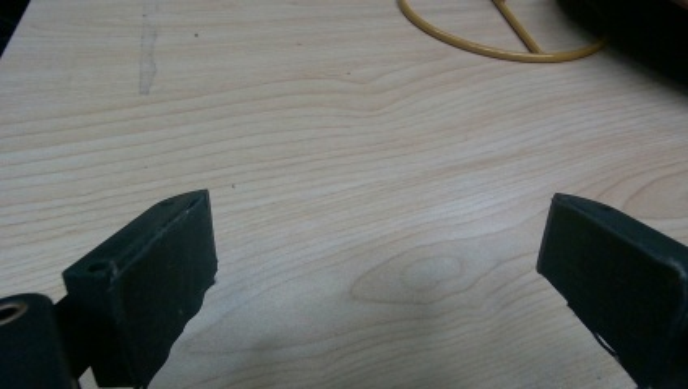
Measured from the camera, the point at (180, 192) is 15.1 cm away.
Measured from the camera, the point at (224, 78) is 20.2 cm away.
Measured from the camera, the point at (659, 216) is 15.3 cm away.
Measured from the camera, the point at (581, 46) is 24.2 cm away.
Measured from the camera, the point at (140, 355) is 6.3 cm away.
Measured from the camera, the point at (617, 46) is 24.6 cm away.
